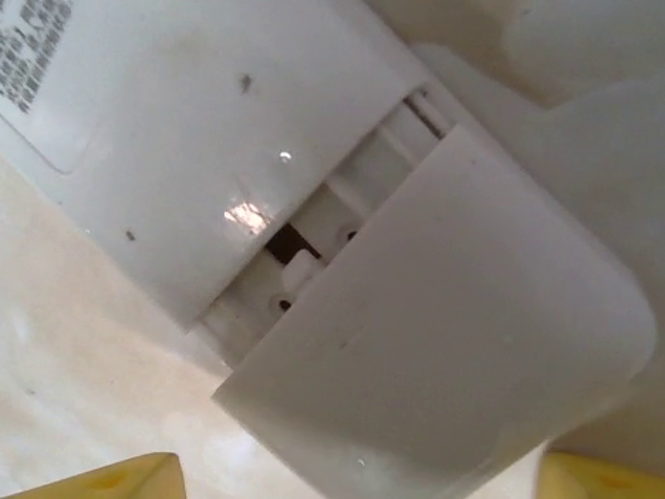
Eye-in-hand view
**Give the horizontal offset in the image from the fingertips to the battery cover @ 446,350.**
1.0 cm to the right.

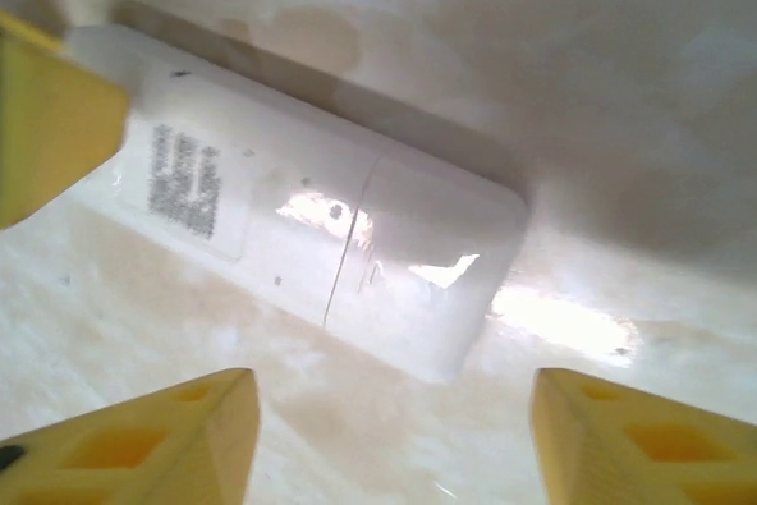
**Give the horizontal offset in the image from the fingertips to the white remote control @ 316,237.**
1.9 cm to the left.

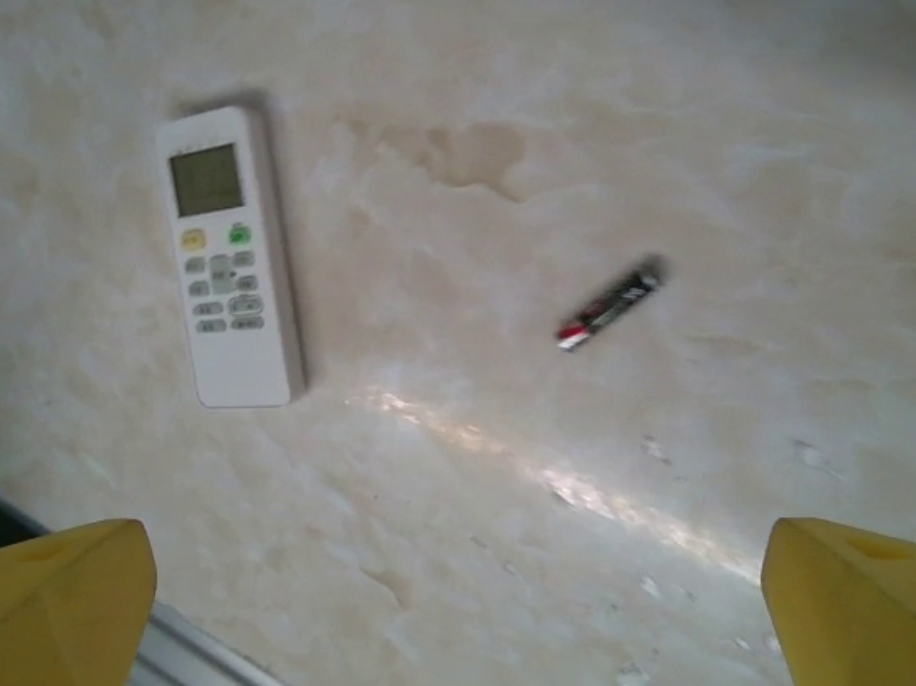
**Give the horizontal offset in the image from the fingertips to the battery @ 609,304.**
5.6 cm to the right.

